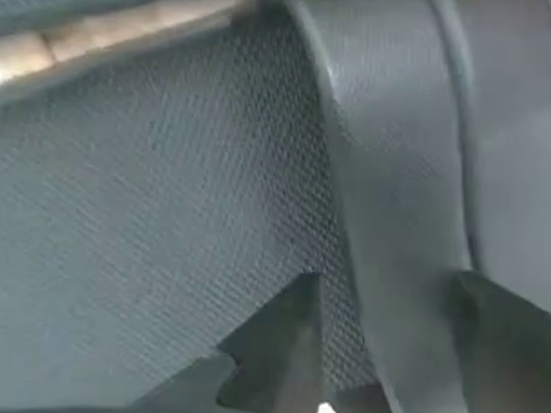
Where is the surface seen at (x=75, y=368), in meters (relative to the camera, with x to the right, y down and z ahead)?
(-0.044, 0.036, 0.136)

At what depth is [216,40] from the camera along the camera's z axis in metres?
0.12

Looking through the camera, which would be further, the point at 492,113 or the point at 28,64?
the point at 28,64

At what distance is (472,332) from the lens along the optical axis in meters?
0.09

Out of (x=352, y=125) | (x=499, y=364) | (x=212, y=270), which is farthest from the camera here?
(x=212, y=270)

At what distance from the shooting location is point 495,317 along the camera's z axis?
0.08 meters

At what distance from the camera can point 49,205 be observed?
0.13m

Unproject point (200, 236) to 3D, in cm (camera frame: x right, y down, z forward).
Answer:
(-1.6, 0.6, 13.2)

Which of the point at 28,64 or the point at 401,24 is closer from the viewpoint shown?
the point at 401,24

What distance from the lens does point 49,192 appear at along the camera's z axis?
12.8 centimetres

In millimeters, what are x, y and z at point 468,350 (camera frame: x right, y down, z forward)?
(31, 23, 93)

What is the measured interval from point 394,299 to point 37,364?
80mm

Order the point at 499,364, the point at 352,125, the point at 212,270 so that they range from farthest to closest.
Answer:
1. the point at 212,270
2. the point at 352,125
3. the point at 499,364

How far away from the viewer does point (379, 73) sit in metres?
0.10

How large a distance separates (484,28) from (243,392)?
0.08 metres

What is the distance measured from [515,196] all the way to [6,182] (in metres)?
0.10

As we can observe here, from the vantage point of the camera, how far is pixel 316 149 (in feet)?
0.41

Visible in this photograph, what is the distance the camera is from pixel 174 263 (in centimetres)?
13.3

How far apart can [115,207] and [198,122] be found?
0.084 feet

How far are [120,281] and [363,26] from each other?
0.07 metres

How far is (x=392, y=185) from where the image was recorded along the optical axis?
0.358 feet

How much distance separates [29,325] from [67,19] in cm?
6.6

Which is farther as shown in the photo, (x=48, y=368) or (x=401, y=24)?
(x=48, y=368)
